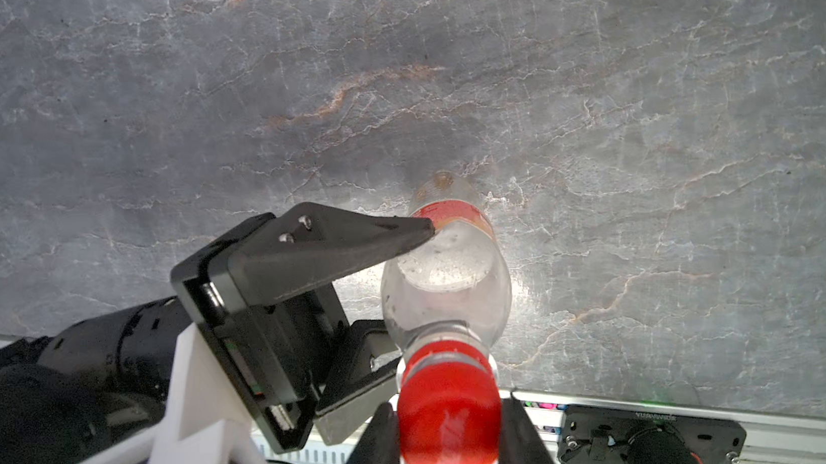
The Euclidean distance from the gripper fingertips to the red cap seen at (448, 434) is 1.1 cm.
